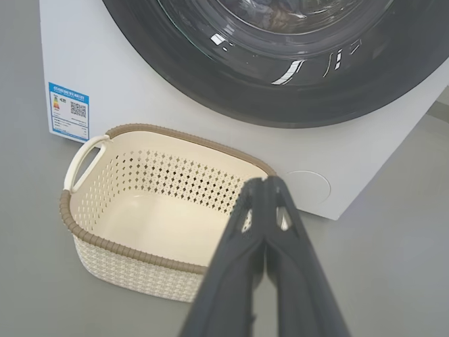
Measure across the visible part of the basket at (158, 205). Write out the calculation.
Real size ~ 23.4 cm
Endpoints: (130, 288), (184, 133)
Apparent size = sqrt((184 - 130)**2 + (288 - 133)**2) = 164 px
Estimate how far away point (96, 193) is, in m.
0.481
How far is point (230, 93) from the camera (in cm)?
46.6
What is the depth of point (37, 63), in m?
0.699
